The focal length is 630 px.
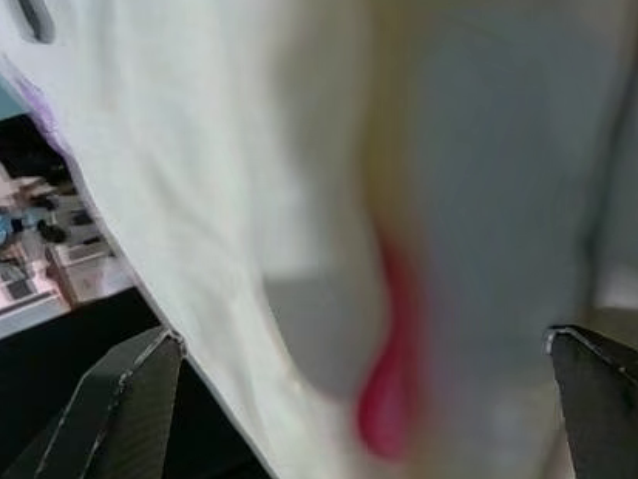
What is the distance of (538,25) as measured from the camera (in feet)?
0.250

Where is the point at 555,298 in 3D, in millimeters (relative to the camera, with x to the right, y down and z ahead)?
(38, 10, 102)

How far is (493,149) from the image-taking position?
8.5 centimetres

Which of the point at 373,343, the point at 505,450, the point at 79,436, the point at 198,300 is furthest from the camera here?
the point at 198,300

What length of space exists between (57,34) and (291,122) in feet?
0.358

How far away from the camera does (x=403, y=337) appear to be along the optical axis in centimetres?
10.0

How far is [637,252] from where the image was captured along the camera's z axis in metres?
0.103

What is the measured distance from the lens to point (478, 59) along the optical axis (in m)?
0.078

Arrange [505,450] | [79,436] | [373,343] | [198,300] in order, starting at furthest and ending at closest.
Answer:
[198,300] → [505,450] → [373,343] → [79,436]

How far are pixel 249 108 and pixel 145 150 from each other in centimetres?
6.3

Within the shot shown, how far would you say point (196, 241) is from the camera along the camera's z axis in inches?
5.49

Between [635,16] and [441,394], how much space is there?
64mm

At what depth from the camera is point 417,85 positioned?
0.079m

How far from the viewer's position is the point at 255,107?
0.080 metres

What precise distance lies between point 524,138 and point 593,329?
4.4 centimetres

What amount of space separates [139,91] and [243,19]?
0.182 feet

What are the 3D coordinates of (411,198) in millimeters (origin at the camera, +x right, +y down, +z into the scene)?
(13, -5, 87)

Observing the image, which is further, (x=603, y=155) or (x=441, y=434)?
(x=441, y=434)

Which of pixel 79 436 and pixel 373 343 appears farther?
pixel 373 343

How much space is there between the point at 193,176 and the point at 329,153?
47 millimetres

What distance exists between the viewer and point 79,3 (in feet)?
0.460

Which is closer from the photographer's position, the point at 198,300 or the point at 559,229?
the point at 559,229

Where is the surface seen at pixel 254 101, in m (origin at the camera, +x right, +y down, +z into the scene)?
(-0.008, -0.017, 0.079)
